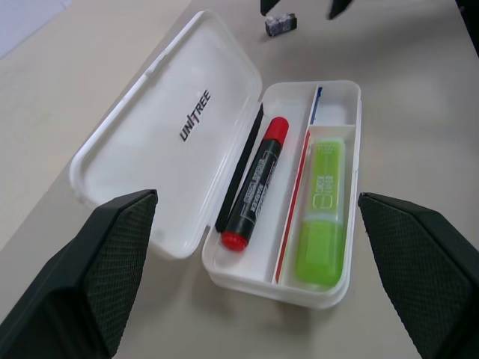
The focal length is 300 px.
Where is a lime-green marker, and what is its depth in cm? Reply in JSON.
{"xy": [323, 235], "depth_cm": 18.9}
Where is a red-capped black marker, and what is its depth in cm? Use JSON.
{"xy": [247, 209], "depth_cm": 21.3}
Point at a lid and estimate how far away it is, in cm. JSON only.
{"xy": [174, 136], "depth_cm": 19.1}
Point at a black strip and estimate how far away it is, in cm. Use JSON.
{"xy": [221, 220], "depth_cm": 21.8}
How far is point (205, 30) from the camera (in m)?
0.22
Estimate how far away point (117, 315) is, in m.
0.07
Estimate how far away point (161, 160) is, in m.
0.18
